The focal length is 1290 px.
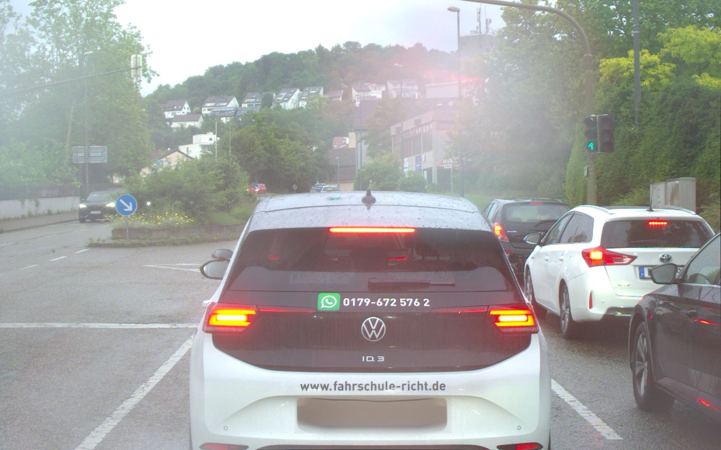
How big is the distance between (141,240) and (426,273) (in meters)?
29.4

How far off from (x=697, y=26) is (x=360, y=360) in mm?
50267

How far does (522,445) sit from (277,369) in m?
1.15

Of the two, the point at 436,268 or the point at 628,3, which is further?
the point at 628,3

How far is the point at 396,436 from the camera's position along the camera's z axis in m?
5.70

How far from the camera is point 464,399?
5731 mm

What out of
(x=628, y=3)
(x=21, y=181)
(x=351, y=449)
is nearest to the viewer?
(x=351, y=449)

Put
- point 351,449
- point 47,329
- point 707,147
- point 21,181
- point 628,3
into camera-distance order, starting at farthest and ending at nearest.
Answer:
point 21,181, point 628,3, point 707,147, point 47,329, point 351,449

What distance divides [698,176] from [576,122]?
16105mm

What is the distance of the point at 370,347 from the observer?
5.81 metres

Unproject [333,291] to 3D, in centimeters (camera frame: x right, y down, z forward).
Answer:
(-11, 32, 581)

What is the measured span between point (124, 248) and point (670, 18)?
28.1m

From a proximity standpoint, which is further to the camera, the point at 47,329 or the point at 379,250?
the point at 47,329

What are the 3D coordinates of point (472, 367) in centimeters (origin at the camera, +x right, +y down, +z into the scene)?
(52, 67, 589)

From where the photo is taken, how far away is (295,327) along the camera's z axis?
229 inches

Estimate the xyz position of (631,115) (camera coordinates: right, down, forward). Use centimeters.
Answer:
(707, -270, 3324)

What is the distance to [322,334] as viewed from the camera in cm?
584

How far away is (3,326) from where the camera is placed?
14943 millimetres

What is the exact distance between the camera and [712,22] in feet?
186

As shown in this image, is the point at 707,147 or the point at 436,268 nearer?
the point at 436,268

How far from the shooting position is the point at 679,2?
53.3 meters

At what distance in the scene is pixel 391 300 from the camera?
19.0ft

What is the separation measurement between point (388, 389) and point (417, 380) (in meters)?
0.14
